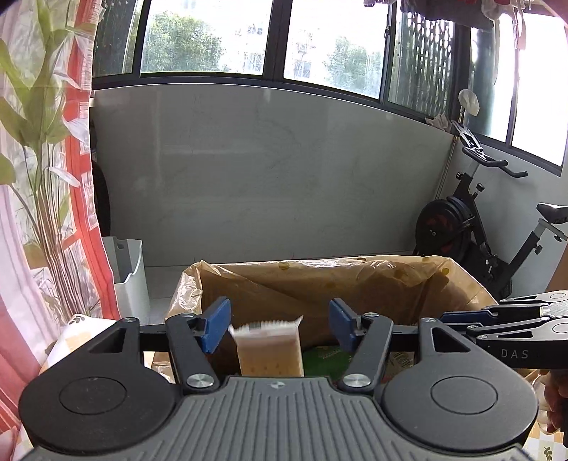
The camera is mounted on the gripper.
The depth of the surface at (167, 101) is 104.6 cm.
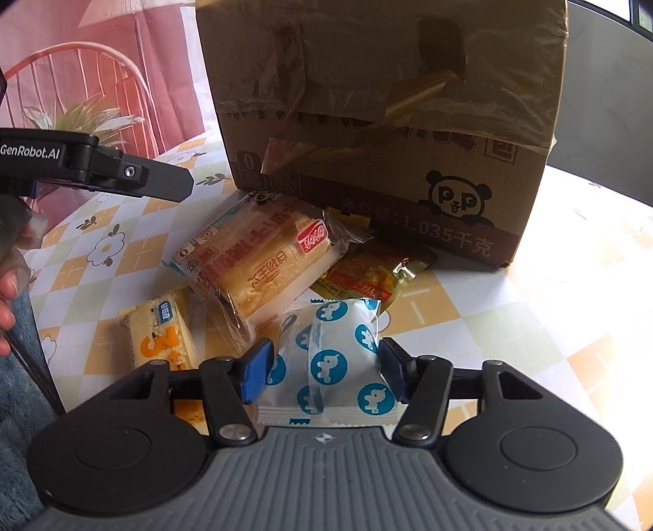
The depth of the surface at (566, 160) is 106.6 cm.
